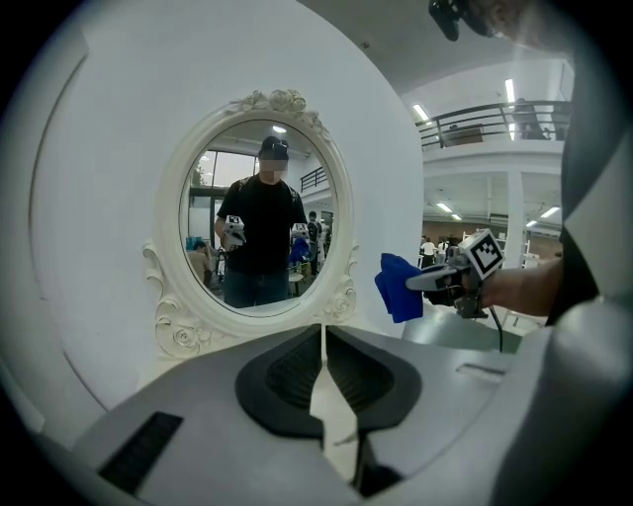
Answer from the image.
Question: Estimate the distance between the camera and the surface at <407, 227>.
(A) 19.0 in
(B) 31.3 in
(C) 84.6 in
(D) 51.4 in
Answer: B

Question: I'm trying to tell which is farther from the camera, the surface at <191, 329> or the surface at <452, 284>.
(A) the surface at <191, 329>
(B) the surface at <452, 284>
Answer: A

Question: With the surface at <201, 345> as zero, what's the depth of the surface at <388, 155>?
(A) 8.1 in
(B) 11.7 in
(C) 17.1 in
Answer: B

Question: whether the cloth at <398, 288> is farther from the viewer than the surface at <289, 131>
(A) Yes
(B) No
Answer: B

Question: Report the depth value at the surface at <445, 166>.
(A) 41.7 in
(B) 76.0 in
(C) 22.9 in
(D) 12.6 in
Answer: B

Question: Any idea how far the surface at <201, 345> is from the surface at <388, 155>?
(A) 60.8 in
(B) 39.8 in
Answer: B

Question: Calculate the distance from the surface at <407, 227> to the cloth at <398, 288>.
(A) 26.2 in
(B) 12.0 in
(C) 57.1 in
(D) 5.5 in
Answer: A

